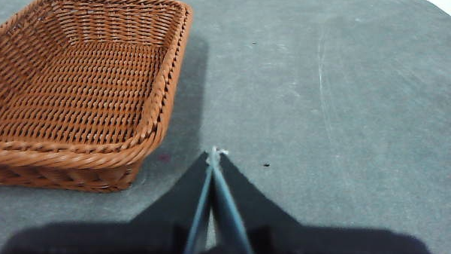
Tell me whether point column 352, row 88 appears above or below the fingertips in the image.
Above.
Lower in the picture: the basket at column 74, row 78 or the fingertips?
The fingertips.
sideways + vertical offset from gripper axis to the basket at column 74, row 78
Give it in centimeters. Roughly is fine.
Left 15 centimeters, down 5 centimeters.
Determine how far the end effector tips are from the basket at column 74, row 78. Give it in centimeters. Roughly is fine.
28 centimeters.
